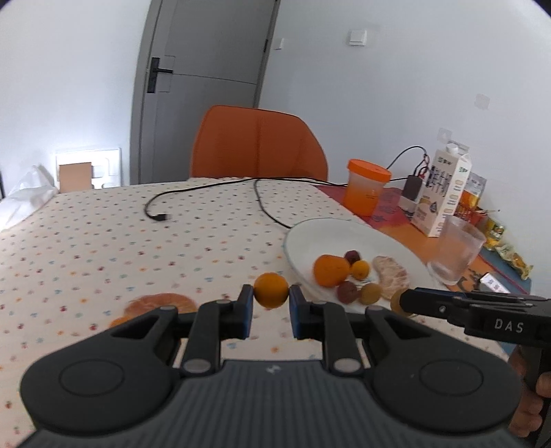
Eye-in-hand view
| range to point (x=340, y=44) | 1.02 meters. |
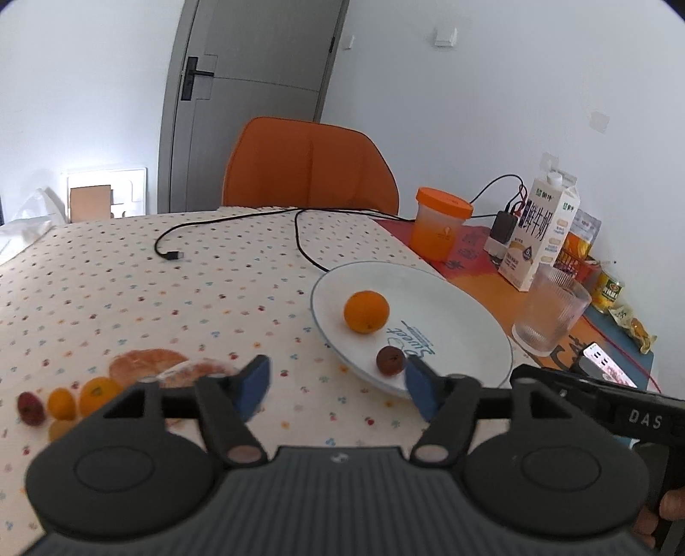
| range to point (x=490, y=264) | 0.61 meters. |
